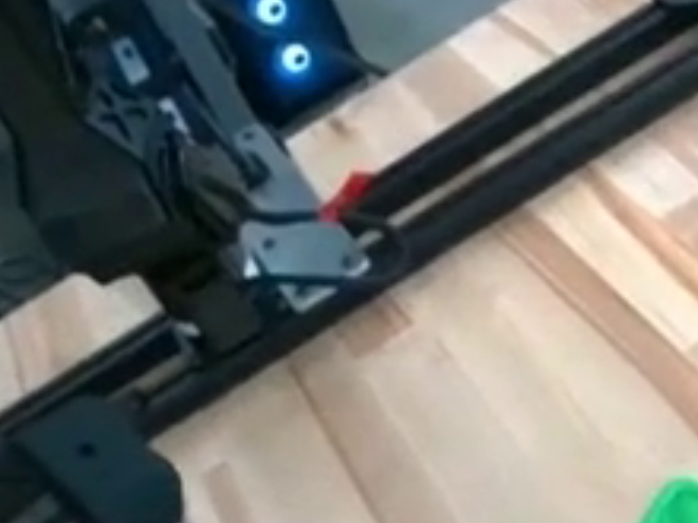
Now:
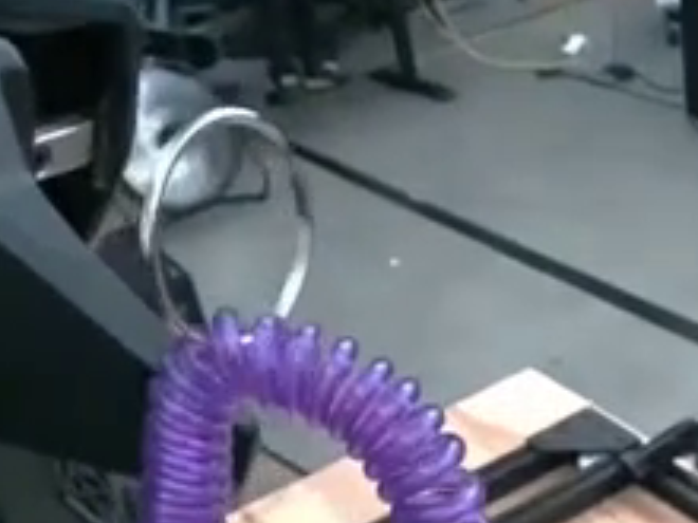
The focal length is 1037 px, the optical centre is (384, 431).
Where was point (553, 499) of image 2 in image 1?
[686, 64]
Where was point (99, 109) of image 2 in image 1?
moved
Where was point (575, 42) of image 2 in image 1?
out of view
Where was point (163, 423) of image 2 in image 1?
moved
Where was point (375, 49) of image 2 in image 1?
out of view
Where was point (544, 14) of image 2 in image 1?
out of view
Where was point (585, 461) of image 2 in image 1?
out of view
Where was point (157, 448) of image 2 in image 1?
moved
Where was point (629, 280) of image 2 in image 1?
out of view
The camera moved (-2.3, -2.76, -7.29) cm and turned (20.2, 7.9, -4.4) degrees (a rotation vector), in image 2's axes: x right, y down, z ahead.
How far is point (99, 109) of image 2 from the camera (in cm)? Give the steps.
Match in image 1: it moved, so can't triangulate
Depth ~ 19.9 cm
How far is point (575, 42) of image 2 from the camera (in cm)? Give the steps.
Match in image 1: out of view, so can't triangulate
Depth ~ 474.0 cm
